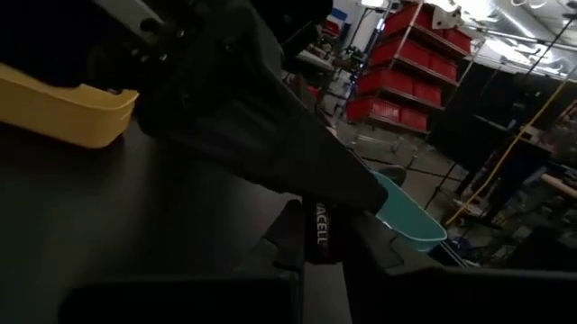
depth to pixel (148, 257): 25.2 centimetres
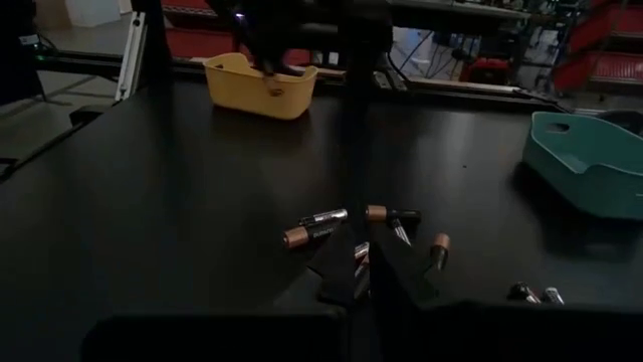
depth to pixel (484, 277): 25.2 centimetres
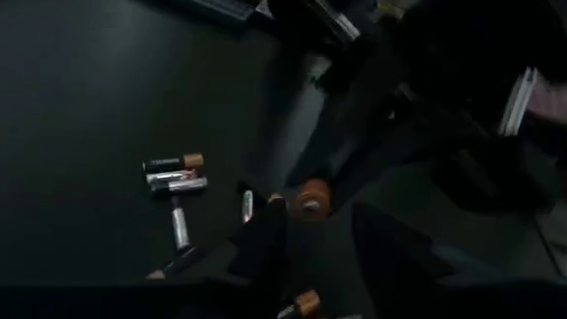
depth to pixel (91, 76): 32.1 centimetres
